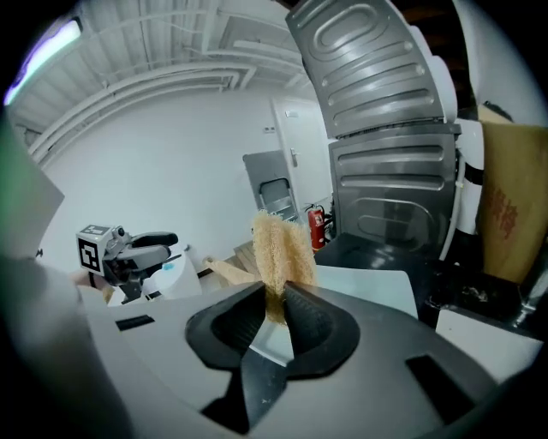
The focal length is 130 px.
the surface at (210, 251) depth (from camera) (feet) = 6
depth to the surface at (203, 238) (feet) = 5
further back: the surface at (288, 158) or the pan seen at (368, 287) = surface at (288, 158)
the surface at (323, 140) depth (from camera) (feet) = 8
Distance (the surface at (265, 266), the surface at (323, 140)) (feet) = 10
3D dist the pan seen at (368, 287) to the surface at (203, 238) (feet) = 6
